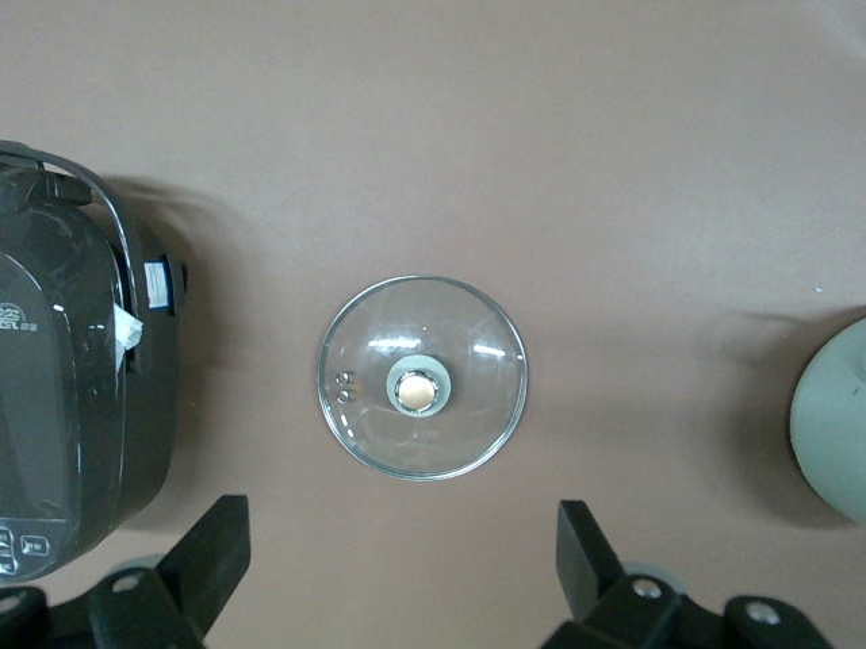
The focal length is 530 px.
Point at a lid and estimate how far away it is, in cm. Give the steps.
Location: (468, 392)
Edge pixels: (317, 378), (527, 378)
Span in the image = 527 - 317 = 210 px
True span ≈ 24.1 cm
Distance = focal length · true span / span in the image = 530 · 24.1 / 210 = 60.8 cm
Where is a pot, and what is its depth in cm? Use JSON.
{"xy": [832, 419], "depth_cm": 51.4}
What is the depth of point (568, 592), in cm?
13.9
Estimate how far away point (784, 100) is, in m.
0.561
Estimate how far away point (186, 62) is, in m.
0.572
